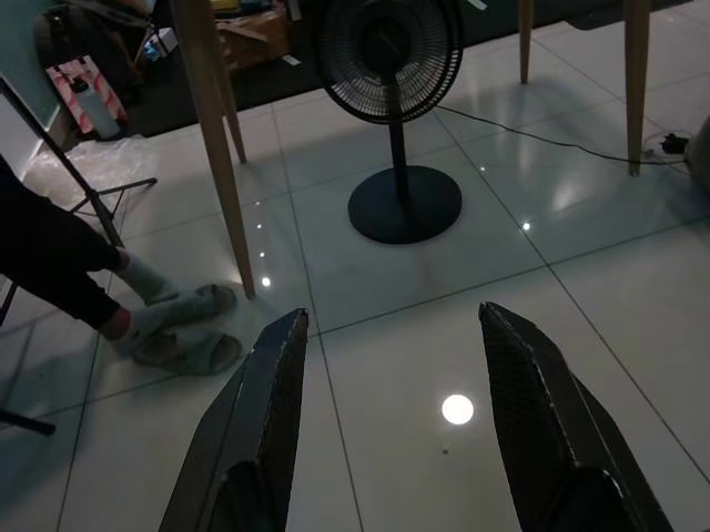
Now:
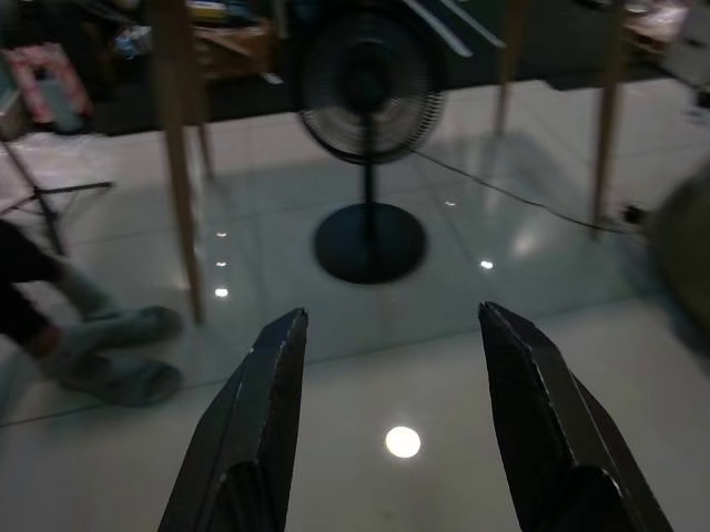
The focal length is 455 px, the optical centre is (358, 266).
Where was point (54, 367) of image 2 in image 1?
[128, 347]
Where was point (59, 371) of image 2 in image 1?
[132, 351]
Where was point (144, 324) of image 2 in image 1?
[201, 301]
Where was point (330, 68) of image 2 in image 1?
[347, 32]
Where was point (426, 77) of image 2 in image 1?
[442, 26]
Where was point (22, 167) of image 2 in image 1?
[75, 174]
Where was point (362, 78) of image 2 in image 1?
[379, 37]
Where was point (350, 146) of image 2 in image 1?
[373, 108]
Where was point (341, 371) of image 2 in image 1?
[389, 327]
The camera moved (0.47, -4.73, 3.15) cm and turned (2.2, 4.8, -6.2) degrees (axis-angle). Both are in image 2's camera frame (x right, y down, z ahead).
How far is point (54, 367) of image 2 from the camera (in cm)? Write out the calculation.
Same point in image 1: (128, 347)
Lens distortion: small
Without the rotation = (128, 347) rotated by (-2.2, -4.8, 6.2) degrees = (67, 341)
Disparity in y = 341 − 367 = -26 px
Pixels from centre = 341 − 266 = 75 px
Depth = (focal length × move down − pixels from centre × move ahead) / disparity = (455 × (-4.73) − 75 × 3.15) / (-26) = (-2152.15 − 236.25) / (-26) = -2388.4 / (-26) = 91.9 cm
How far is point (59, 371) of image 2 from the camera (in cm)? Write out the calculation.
Same point in image 1: (132, 351)
Lens distortion: small
Without the rotation = (132, 351) rotated by (-2.2, -4.8, 6.2) degrees = (71, 345)
Disparity in y = 345 − 371 = -26 px
Pixels from centre = 345 − 266 = 79 px
Depth = (focal length × move down − pixels from centre × move ahead) / disparity = (455 × (-4.73) − 79 × 3.15) / (-26) = (-2152.15 − 248.85) / (-26) = -2401 / (-26) = 92.3 cm
